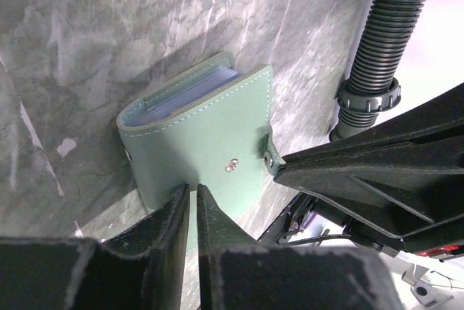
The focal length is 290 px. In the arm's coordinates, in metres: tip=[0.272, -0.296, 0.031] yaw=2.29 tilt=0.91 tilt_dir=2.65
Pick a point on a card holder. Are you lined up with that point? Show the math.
Card holder: pixel (201, 146)
Going straight down, the gripper lands at: (163, 172)
Offset right in the image ≈ 0.002 m
Offset up in the image ≈ 0.027 m
Image right, in the arm's axes = (cos(yaw), sin(yaw)) = (cos(2.29), sin(2.29)) = (-0.659, 0.752)
Image up, in the arm's axes = (-sin(yaw), cos(yaw)) = (-0.752, -0.659)
Move = offset right * image right + offset up * image up = 0.002 * (-0.659, 0.752) + 0.027 * (-0.752, -0.659) = (-0.022, -0.016) m
Goal = tip + move = (0.272, -0.296) + (-0.022, -0.016) = (0.250, -0.312) m
Distance to move = sqrt((-0.022)^2 + (-0.016)^2) = 0.027 m
Lined up (within 0.02 m)? 0.027 >= 0.02, so no
